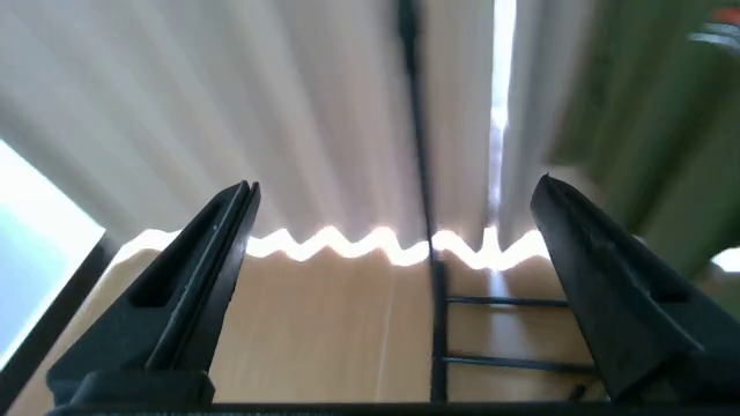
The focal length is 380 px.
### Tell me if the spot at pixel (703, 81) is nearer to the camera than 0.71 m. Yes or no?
yes

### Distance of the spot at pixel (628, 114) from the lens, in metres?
0.494 m

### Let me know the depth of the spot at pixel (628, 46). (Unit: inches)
17.9 in

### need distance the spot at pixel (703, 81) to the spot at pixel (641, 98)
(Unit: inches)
2.6 in

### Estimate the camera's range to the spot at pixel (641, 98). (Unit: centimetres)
46.6 cm

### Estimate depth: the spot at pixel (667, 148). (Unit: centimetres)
47.7 cm

